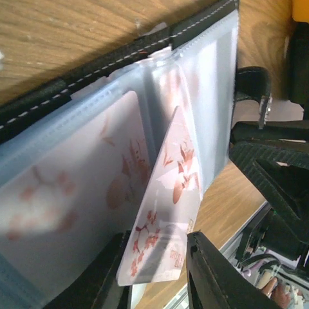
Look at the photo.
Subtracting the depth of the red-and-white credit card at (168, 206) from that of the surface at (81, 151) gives -0.03 m.
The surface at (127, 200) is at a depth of 0.09 m.
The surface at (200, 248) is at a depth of 0.07 m.
